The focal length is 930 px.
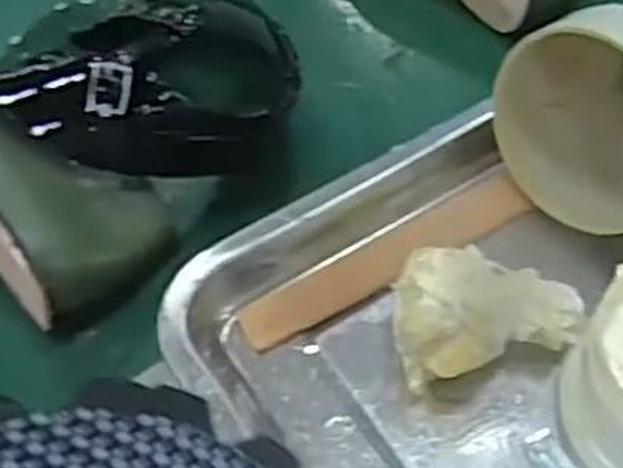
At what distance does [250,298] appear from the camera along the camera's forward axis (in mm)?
409

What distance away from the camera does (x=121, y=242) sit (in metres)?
0.468

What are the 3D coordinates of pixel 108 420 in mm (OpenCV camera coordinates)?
(-43, 41, 208)

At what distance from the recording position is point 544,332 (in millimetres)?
365

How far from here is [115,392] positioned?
21.0 cm

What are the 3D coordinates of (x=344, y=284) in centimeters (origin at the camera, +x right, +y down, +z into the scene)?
(1.6, 2.3, 41.1)

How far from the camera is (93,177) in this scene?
480 mm

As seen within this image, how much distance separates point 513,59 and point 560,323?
4.46 inches

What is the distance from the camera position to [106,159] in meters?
0.486

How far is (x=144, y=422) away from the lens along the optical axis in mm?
210

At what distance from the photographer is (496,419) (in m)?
0.367

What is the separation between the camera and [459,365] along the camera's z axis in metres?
0.364

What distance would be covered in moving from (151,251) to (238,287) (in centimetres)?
8.7

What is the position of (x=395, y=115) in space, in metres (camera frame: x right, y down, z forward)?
(0.049, -0.066, 0.533)
